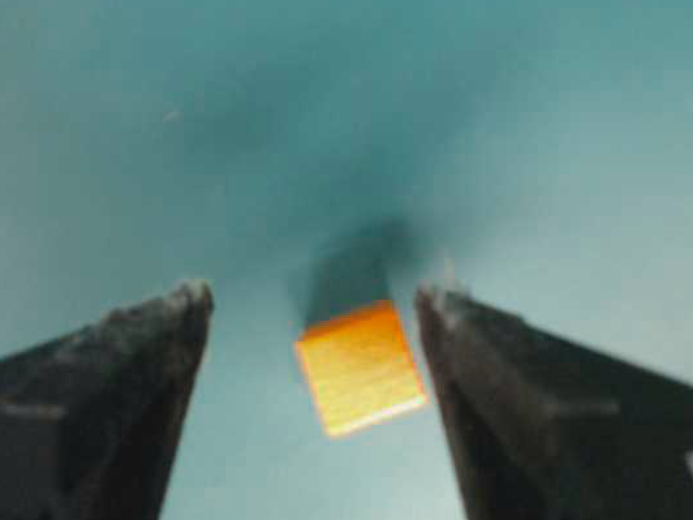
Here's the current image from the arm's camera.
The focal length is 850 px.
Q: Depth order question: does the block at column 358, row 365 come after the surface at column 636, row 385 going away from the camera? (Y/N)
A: Y
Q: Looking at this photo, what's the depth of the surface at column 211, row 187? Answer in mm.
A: 227
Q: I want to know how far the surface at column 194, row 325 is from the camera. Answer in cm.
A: 14
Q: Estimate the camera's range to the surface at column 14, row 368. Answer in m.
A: 0.10
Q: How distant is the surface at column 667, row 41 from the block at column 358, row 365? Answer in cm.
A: 12
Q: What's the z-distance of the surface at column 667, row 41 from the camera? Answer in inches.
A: 9
